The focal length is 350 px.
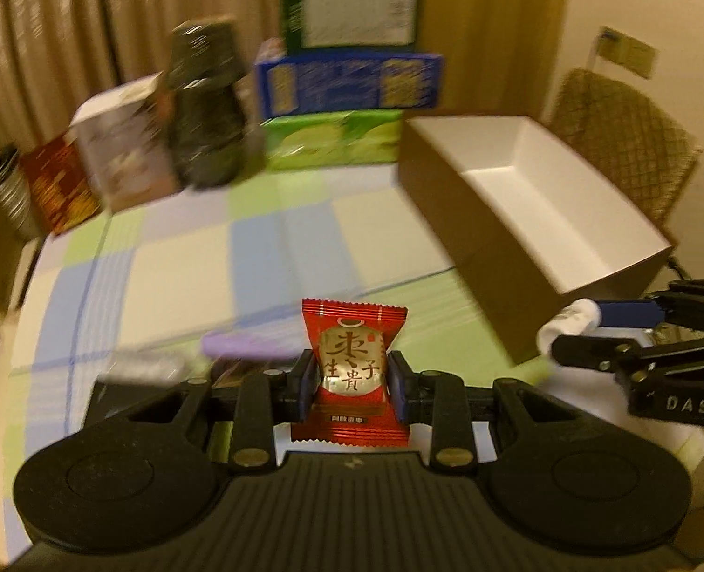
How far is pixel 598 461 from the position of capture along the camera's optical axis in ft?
0.163

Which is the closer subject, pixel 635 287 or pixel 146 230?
pixel 635 287

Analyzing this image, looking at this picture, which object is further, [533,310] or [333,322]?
[533,310]

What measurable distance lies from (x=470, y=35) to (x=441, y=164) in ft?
1.734

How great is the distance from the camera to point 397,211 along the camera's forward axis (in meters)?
0.485

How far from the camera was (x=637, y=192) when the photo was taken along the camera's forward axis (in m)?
0.590

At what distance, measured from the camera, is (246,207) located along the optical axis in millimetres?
487

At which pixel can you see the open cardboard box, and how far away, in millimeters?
[547,201], 510 millimeters

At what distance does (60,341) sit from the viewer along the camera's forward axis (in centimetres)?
32.3

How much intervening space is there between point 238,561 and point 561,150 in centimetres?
59.1

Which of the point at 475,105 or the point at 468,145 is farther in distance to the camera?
the point at 475,105

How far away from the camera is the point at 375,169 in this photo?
557mm

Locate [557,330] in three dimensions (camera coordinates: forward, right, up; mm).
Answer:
(176, 119, -27)

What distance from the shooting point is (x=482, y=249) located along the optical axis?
1.103 ft

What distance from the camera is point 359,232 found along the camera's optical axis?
1.491ft

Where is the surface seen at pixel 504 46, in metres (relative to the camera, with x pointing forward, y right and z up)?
(0.662, 0.387, 0.601)

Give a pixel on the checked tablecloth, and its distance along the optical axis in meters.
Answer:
(183, 275), 0.400 meters

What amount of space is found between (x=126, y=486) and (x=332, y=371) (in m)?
0.098

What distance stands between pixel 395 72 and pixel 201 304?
42.2 cm

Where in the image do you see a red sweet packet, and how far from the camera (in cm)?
(353, 373), 13.8 cm
